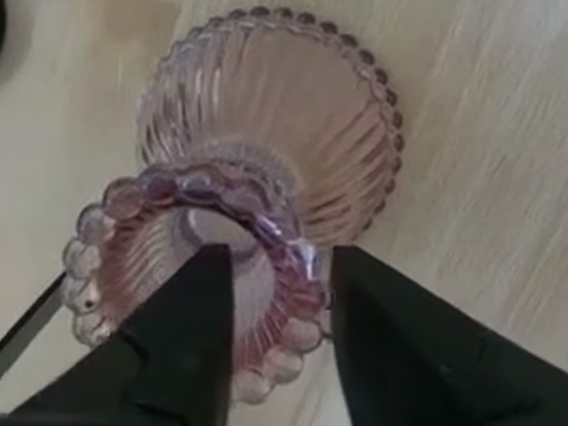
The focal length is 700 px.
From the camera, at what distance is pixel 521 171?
18.1cm

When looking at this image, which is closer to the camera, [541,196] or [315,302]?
[315,302]

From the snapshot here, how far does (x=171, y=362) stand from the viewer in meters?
0.068

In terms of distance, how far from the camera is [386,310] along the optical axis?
0.274 feet

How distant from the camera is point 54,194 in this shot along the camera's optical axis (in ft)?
0.797

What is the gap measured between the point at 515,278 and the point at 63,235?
5.98 inches

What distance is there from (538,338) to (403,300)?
0.406 ft

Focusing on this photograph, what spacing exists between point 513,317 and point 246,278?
0.343 ft

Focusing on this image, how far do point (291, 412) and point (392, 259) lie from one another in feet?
0.323

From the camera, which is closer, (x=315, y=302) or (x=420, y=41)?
(x=315, y=302)

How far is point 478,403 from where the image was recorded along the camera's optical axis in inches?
2.52

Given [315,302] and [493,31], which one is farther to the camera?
[493,31]

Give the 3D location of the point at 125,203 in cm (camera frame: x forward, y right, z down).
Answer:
(11.5, -2.7, -0.2)

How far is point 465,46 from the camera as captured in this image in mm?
171

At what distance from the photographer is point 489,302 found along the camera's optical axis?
0.194 metres

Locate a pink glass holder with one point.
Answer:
(265, 128)

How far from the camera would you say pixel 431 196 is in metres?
0.185

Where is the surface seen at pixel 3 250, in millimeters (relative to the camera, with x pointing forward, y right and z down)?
(253, -105, 14)
